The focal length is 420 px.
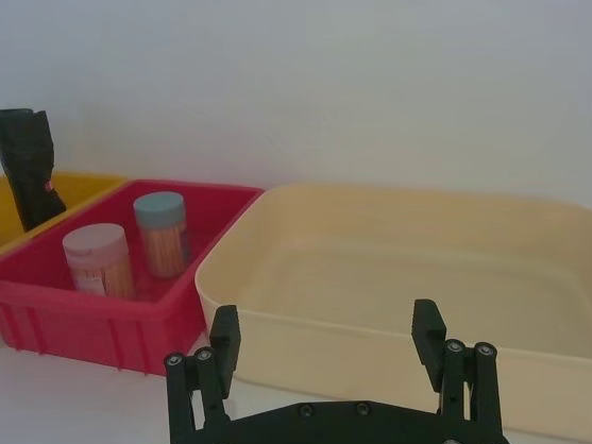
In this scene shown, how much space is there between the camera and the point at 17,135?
0.451 meters

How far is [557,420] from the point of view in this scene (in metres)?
0.267

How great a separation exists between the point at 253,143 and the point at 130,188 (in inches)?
6.37

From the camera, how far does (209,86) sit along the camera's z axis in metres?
0.503

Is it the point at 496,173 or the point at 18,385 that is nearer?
the point at 18,385

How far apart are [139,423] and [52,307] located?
10.9 cm

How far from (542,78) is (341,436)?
0.398 metres

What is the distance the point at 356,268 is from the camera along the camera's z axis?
46.4 centimetres

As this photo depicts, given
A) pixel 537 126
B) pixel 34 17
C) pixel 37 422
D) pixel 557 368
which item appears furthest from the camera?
pixel 34 17

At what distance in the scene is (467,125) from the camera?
1.400 feet

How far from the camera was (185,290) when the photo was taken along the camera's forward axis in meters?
0.331

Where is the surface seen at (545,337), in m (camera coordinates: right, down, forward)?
(0.221, 0.102, 0.360)

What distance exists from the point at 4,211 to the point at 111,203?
17.8 cm

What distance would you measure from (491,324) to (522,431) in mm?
109

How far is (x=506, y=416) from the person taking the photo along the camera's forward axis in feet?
0.908

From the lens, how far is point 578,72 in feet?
1.199

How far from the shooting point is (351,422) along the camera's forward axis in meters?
0.107

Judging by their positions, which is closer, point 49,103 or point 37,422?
point 37,422

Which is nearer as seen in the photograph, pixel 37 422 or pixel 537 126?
pixel 37 422

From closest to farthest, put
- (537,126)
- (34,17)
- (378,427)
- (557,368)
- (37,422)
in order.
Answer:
1. (378,427)
2. (557,368)
3. (37,422)
4. (537,126)
5. (34,17)

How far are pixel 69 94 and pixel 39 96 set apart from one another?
47 mm

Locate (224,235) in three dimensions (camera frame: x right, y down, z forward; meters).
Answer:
(-0.063, 0.012, 0.375)

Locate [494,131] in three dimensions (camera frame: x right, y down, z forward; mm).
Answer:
(203, -93, 419)
